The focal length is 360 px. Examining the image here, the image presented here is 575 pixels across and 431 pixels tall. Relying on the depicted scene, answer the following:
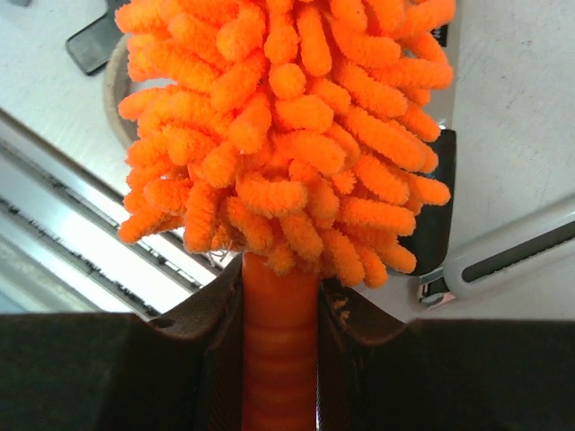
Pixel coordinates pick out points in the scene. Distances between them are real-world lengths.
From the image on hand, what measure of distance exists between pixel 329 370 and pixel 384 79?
7.4 cm

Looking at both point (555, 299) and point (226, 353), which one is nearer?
point (226, 353)

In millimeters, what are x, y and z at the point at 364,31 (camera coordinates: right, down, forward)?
(19, -47, 88)

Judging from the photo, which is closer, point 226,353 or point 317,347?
point 226,353

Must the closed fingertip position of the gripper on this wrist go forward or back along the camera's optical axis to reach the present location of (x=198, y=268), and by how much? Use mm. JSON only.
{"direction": "forward", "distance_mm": 63}

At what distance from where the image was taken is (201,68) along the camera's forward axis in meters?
0.084

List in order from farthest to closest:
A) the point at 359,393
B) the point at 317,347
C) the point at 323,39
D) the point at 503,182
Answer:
the point at 503,182 → the point at 317,347 → the point at 323,39 → the point at 359,393

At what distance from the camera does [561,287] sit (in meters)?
0.201

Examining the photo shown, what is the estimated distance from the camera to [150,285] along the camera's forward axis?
8.47 inches

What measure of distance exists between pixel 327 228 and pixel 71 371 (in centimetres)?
7.3

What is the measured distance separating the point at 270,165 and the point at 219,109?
1.8cm

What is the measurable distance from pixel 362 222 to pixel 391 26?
0.161 feet

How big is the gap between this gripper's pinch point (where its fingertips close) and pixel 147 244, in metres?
0.106

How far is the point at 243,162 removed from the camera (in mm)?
85

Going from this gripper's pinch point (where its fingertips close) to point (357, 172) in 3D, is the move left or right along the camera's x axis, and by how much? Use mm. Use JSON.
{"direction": "right", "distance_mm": 21}

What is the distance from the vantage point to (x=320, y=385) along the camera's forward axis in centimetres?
9.9

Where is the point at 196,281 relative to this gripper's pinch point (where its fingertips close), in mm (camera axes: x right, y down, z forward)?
(-53, 20, 66)

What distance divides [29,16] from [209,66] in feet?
0.658

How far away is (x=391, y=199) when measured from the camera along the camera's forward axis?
0.315 ft

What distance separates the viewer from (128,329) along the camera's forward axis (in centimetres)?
3.7

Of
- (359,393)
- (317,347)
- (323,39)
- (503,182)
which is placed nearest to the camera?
(359,393)

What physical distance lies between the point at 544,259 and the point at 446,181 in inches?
3.65

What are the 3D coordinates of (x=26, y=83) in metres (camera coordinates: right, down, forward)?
(-0.157, -0.082, 0.213)

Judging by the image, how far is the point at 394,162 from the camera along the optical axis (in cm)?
10.0

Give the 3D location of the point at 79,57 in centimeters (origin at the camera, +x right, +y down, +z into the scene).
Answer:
(-12.0, -9.4, 20.4)

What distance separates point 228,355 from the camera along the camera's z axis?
0.080 metres

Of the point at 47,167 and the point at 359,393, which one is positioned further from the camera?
the point at 47,167
